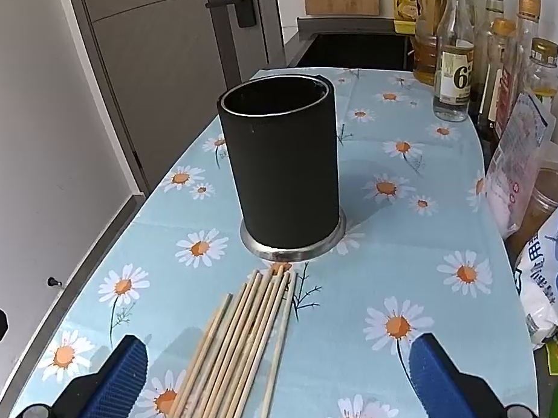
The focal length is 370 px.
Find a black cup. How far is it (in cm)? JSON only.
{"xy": [278, 121], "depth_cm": 28.8}
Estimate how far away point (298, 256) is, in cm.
38.9
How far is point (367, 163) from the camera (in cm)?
50.2
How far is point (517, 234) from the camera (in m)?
0.33
